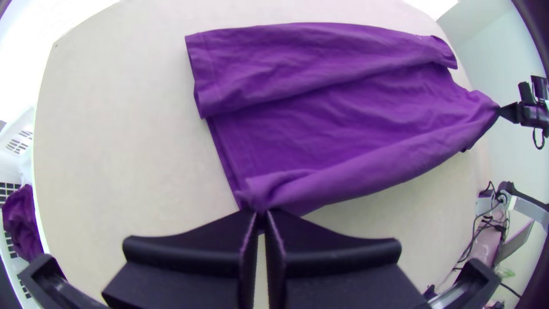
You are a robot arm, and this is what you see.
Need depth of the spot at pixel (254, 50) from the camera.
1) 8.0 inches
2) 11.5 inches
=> 1
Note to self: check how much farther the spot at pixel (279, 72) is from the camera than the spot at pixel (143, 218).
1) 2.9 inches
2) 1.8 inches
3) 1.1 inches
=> 3
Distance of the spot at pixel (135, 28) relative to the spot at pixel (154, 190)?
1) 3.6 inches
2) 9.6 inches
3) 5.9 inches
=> 2
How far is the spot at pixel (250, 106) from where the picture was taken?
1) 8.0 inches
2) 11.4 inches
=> 1
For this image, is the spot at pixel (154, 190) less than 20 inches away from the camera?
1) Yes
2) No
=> 1
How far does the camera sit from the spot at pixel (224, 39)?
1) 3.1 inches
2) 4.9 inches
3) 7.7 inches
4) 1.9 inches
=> 3
